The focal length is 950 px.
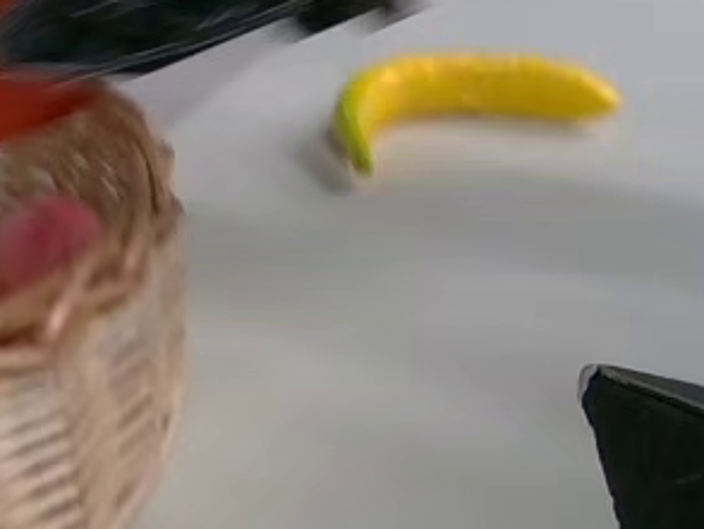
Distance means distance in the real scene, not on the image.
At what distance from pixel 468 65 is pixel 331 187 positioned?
106 millimetres

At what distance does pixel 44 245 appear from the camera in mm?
291

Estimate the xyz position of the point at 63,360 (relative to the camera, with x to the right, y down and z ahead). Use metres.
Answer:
(-0.068, 0.022, 0.215)

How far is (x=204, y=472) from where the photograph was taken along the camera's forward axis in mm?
297

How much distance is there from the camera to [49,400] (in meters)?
0.218

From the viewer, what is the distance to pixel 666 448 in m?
0.092

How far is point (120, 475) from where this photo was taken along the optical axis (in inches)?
10.35

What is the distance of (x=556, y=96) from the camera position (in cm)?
50.3

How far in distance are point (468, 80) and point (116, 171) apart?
0.847 ft

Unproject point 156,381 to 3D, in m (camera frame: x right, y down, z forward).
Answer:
(-0.057, 0.034, 0.271)

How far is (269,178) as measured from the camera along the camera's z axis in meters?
0.455

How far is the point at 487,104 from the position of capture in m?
0.510

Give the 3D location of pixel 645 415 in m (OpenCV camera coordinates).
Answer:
(0.028, 0.015, 0.096)

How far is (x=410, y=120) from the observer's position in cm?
50.5
